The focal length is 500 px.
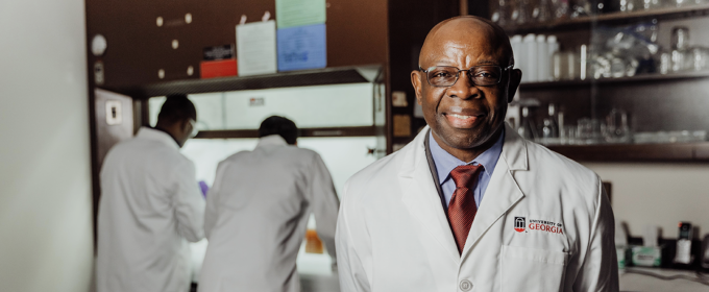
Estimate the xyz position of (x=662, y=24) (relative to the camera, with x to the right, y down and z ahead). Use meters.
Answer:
(1.33, -0.53, 2.16)

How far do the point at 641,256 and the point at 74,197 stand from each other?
2671 mm

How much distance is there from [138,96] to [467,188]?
2.25 meters

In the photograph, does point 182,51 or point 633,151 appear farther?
point 182,51

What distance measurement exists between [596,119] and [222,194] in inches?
64.8

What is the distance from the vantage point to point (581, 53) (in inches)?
86.7

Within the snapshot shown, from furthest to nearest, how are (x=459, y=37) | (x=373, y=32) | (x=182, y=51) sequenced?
(x=182, y=51), (x=373, y=32), (x=459, y=37)

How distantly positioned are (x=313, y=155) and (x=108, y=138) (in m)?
1.31

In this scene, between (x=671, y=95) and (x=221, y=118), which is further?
(x=221, y=118)

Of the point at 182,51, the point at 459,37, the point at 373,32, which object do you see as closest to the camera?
the point at 459,37

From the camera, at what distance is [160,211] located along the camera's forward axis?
2215 millimetres

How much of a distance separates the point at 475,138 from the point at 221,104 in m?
1.86

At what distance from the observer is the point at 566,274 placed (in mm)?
1011

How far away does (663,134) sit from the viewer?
2.09m

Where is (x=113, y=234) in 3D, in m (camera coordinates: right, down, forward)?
(-1.10, 0.40, 2.27)

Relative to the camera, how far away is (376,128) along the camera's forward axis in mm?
2176

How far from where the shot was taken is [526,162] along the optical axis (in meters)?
1.06

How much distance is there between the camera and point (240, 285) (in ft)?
6.54

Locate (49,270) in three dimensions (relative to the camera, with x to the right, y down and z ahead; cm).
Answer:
(-146, 60, 239)

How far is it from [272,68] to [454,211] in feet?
4.57

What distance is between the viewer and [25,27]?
2.22 metres

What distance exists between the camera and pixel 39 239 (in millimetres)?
2334
